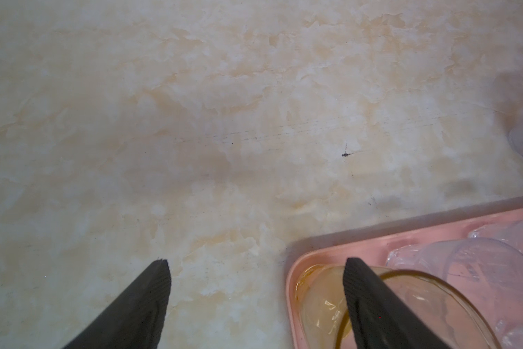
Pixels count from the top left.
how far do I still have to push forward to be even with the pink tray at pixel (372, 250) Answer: Still 11.2 cm.
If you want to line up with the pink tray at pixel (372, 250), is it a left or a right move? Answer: I'm going with right.
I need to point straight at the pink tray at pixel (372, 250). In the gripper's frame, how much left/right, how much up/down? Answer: Move 12.9 cm right and 12.3 cm down.
